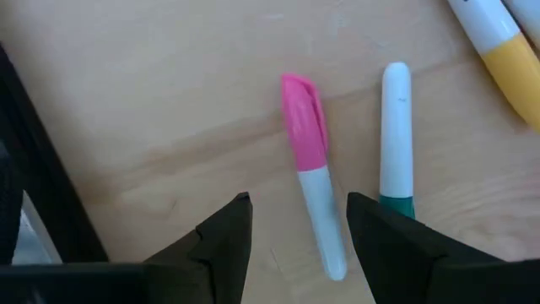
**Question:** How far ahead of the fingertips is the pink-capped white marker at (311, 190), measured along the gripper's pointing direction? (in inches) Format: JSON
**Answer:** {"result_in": 0.3}

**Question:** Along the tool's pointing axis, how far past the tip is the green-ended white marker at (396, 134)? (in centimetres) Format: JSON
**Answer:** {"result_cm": 1.1}

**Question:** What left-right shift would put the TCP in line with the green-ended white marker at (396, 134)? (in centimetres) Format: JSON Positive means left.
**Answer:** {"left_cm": -4.1}

